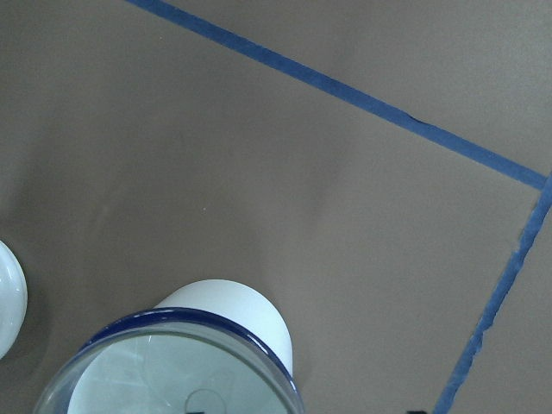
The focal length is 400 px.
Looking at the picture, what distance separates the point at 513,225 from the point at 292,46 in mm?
182

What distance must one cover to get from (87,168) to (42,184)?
0.03 m

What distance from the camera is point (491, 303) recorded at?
258 mm

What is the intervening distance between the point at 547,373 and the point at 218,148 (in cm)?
25.9

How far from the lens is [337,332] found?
0.26 metres

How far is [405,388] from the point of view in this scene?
0.26 metres

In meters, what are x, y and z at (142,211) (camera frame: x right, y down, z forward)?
(-0.089, 0.002, 0.266)

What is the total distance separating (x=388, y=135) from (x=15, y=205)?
0.25m

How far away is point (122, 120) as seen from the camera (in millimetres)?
265

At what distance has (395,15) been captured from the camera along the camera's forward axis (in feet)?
0.83

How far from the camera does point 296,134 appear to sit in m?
0.26

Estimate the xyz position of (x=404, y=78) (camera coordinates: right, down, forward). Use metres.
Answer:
(0.082, -0.083, 0.256)

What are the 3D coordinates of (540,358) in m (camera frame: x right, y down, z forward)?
(0.171, 0.097, 0.257)

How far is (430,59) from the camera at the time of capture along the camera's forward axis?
10.01 inches

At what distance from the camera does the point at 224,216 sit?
10.39 inches

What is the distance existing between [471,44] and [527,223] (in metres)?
0.12

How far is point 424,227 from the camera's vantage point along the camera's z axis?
0.847ft

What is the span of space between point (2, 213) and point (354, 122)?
0.801ft
